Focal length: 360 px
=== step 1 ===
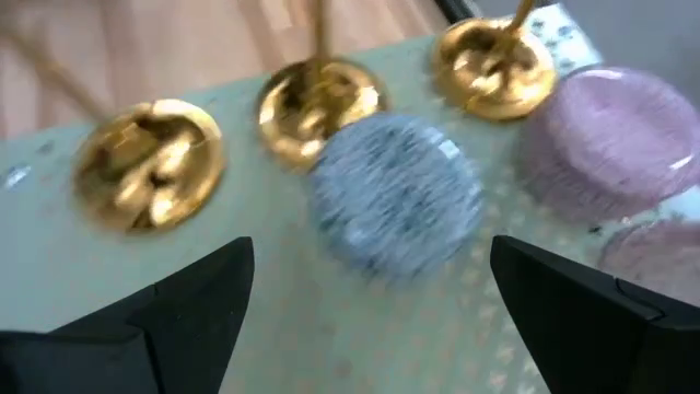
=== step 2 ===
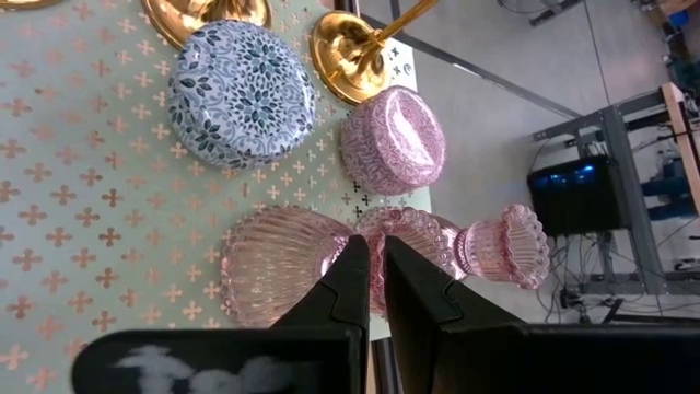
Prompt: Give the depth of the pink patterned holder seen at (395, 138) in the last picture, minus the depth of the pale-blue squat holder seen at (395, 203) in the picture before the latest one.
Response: 73 millimetres

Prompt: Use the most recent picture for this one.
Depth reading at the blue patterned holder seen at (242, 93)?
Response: ~147 millimetres

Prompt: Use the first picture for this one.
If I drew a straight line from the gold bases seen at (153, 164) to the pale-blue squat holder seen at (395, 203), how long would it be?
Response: ~110 millimetres

